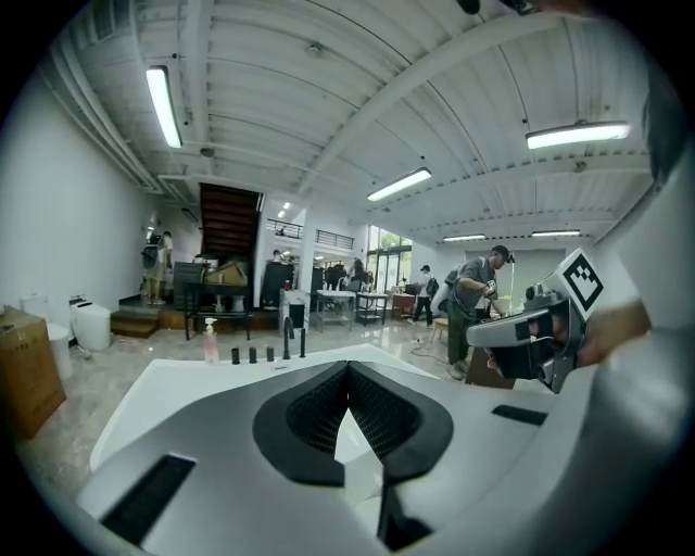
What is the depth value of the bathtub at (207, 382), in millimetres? Approximately 628 millimetres
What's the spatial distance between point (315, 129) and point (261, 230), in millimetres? Approximately 2311 millimetres
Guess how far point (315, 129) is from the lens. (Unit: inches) Approximately 66.8 inches
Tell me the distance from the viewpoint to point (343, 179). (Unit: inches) Approximately 113.4 inches
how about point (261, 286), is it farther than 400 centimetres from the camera No
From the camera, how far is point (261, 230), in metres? Approximately 3.259 metres
